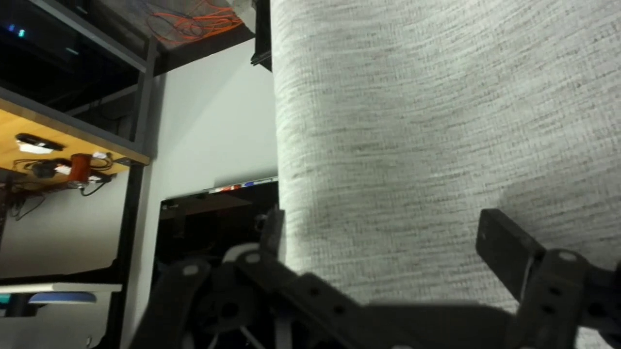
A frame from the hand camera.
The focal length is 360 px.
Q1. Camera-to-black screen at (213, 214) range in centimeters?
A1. 179 cm from the camera.

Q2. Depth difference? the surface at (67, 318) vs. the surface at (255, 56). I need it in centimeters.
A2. That's about 46 cm.

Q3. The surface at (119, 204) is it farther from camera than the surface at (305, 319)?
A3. yes

